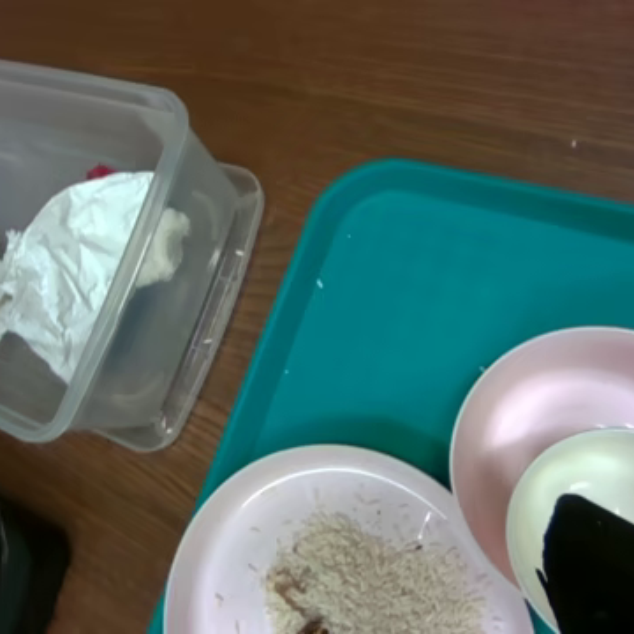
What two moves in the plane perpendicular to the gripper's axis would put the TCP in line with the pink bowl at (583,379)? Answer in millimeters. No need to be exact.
right 141 millimetres; down 64 millimetres
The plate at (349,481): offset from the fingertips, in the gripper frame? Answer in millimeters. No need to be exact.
right 40 millimetres; down 136 millimetres; forward 168 millimetres
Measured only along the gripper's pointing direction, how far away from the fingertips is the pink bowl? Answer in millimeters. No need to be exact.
153 millimetres
